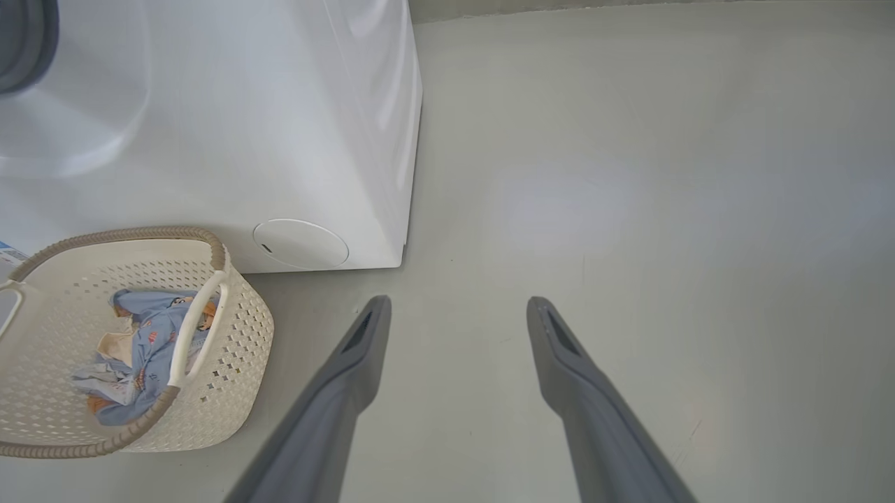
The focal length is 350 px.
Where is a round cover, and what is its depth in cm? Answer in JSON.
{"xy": [301, 244], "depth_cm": 39.0}
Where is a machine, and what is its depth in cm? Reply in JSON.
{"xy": [245, 126], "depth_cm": 25.7}
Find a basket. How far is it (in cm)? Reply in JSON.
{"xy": [231, 328], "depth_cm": 33.1}
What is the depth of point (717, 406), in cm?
32.4
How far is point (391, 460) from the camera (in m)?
0.336
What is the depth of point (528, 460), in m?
0.321
